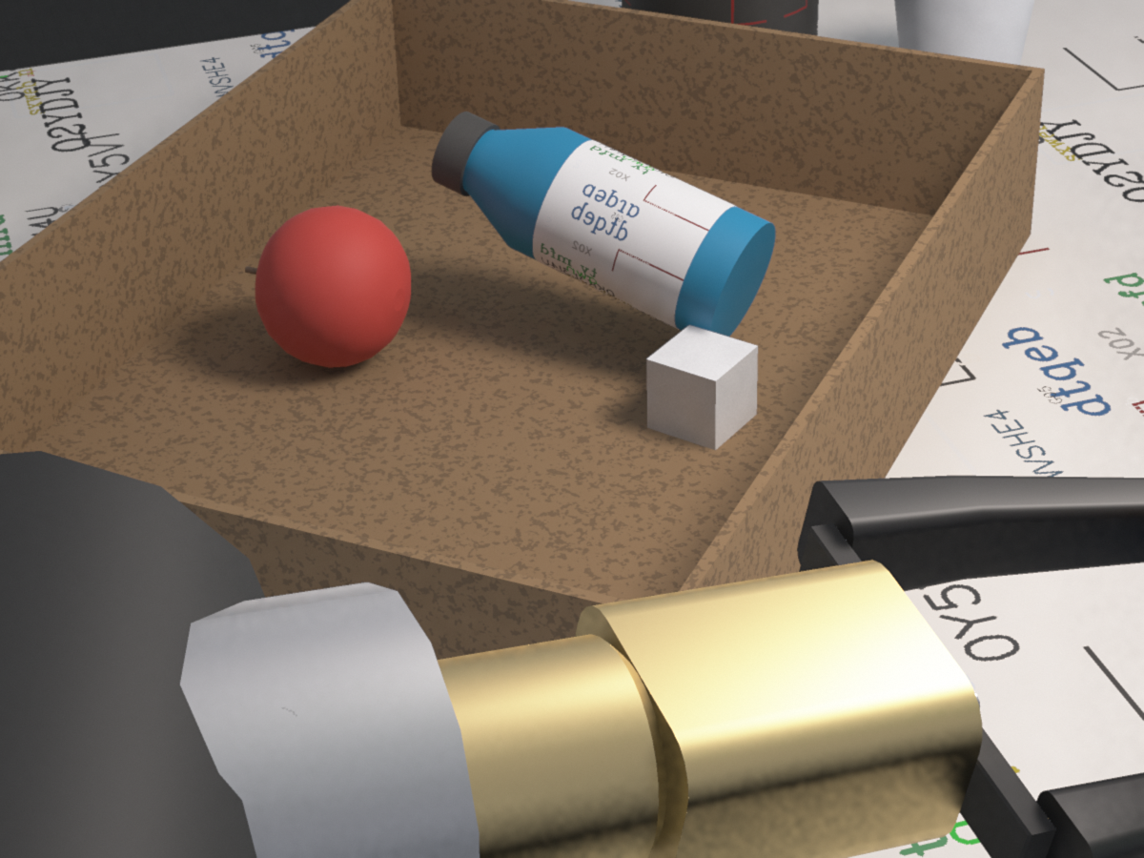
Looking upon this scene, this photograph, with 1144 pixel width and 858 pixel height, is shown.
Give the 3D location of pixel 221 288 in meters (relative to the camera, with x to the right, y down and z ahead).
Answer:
(-0.143, -0.057, 0.968)

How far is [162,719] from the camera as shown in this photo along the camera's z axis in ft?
1.167

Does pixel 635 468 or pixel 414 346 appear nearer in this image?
pixel 635 468

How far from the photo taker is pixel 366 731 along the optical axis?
0.369m

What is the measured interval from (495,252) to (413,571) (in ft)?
1.080

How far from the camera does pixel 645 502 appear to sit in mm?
827

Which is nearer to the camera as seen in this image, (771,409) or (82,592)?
(82,592)

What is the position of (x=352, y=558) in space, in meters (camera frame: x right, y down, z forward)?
(-0.064, 0.037, 0.688)

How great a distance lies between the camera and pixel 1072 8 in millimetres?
1203

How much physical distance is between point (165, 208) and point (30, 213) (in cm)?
13.8

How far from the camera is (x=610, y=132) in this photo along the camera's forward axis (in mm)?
1052

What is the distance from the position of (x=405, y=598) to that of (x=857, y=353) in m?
0.181

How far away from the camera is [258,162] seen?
3.228 feet

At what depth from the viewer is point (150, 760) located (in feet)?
1.133

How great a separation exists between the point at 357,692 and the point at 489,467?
0.477 metres

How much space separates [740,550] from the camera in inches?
27.31

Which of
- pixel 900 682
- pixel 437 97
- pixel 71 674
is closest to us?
pixel 71 674

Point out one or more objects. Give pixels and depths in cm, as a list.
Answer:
- block (702,387): 84.4 cm
